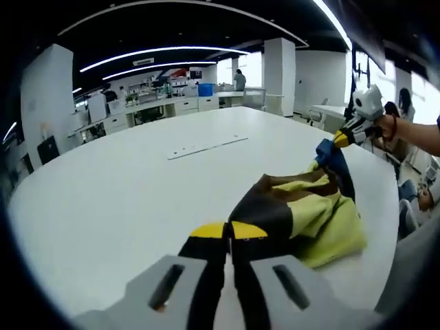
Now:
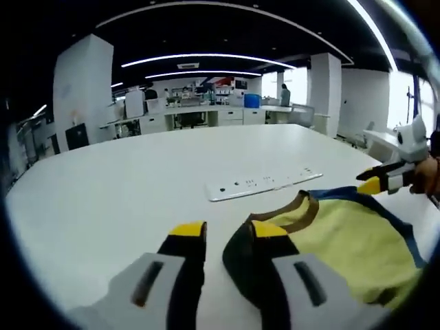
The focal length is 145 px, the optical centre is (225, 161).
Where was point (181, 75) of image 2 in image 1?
[137, 72]
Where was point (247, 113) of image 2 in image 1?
[201, 101]
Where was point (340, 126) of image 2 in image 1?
[296, 104]
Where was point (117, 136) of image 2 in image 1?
[84, 141]
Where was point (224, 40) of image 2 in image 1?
[179, 34]
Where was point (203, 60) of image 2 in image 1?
[157, 55]
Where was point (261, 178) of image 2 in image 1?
[201, 145]
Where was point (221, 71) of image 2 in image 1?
[175, 63]
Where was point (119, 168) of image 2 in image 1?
[103, 158]
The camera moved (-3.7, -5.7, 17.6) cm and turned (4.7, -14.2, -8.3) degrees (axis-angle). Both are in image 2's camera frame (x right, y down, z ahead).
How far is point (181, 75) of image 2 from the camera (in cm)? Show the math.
Same point in image 1: (137, 72)
Lens distortion: too large to triangulate
Depth by eye: about 547.9 cm
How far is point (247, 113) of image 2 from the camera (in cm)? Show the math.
Same point in image 1: (201, 101)
Lens distortion: small
Without the rotation = (201, 101) rotated by (-4.7, 14.2, 8.3) degrees = (245, 115)
Shift in x = 245 - 247 = -2 px, too small to triangulate
Depth by eye: about 220.3 cm
